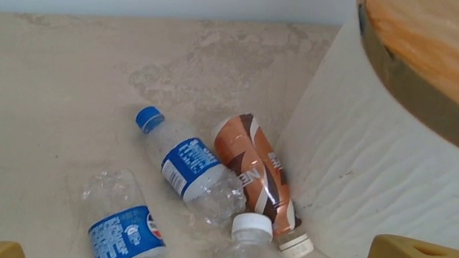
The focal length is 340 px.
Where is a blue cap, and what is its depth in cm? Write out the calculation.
Location: (150, 117)
Opposite edges: (139, 126), (158, 110)
Apparent size = sqrt((158 - 139)^2 + (126 - 110)^2) = 25 px
Physical size ≈ 2.9 cm
Distance from the camera = focal length * physical size / apparent size = 340 * 2.9 / 25 = 39.4 cm
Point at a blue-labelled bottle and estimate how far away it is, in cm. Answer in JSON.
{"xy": [130, 254], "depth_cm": 29.6}
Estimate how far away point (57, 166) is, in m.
0.376
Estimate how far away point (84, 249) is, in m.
0.329
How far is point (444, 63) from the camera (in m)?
0.197
